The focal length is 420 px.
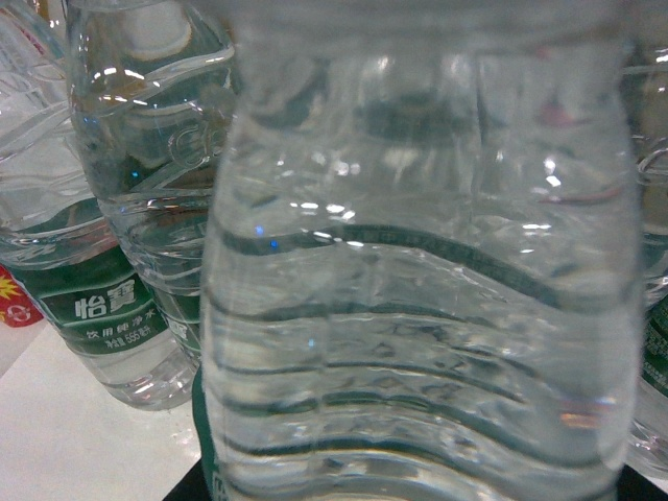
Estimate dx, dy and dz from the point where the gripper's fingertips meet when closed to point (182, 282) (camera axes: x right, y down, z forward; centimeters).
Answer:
(-6.2, -1.5, 3.8)

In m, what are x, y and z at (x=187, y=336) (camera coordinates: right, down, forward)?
(-0.059, 0.029, 0.159)

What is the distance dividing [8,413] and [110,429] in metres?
0.068

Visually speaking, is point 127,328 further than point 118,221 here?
Yes

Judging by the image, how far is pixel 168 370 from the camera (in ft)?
0.704

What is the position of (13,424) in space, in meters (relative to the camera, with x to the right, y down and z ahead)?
(-0.189, 0.094, 0.237)

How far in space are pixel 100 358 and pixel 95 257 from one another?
0.061m

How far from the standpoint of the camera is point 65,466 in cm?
21.7

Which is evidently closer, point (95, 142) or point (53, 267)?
point (95, 142)

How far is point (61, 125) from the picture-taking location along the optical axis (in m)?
0.134

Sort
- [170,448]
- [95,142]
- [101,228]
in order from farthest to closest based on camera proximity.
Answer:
[170,448] > [101,228] > [95,142]

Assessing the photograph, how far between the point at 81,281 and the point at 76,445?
12.0 cm

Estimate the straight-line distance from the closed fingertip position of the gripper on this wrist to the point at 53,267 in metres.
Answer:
0.131

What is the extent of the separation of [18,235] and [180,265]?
6.4cm

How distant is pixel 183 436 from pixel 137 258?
12.9cm

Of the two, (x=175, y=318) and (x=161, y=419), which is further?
(x=161, y=419)

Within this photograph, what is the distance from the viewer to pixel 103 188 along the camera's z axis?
4.93 inches

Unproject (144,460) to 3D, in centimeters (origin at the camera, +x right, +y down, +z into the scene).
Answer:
(-10.3, 10.5, 21.5)

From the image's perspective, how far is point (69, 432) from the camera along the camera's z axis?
230mm

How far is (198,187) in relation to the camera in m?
0.123

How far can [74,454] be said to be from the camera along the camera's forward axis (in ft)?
0.725

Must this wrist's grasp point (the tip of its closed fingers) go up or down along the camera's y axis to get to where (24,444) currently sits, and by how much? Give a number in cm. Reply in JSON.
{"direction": "down", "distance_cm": 7.9}

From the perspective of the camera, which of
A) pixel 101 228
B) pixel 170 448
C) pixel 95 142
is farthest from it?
pixel 170 448

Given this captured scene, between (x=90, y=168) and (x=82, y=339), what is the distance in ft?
0.307

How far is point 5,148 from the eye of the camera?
0.131m

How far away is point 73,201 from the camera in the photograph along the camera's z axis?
145 millimetres
